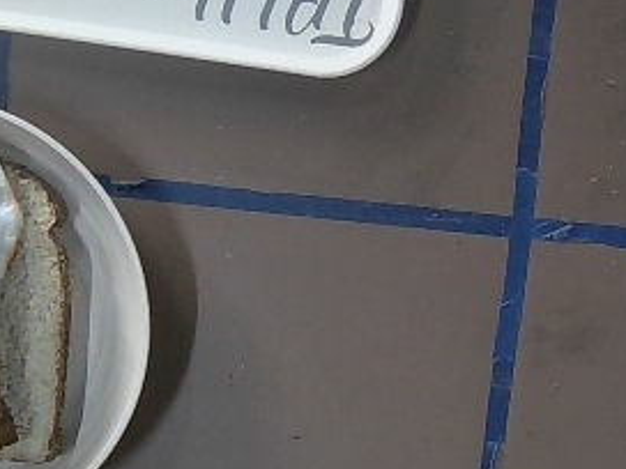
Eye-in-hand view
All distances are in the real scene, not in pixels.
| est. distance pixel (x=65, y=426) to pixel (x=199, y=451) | 6.1 cm |
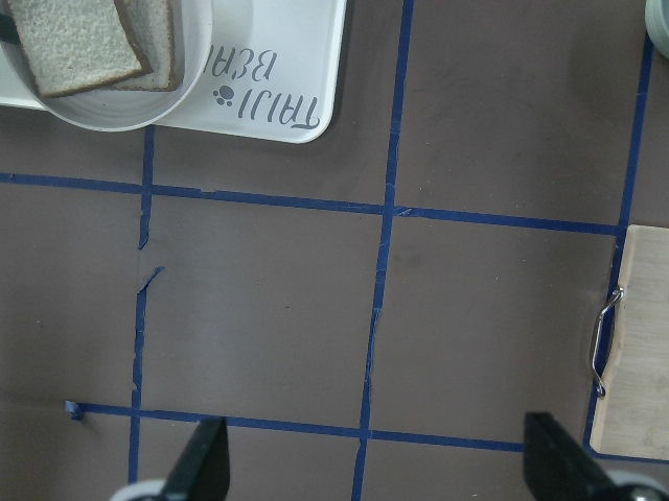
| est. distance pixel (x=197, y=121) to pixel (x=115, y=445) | 35.4 cm |
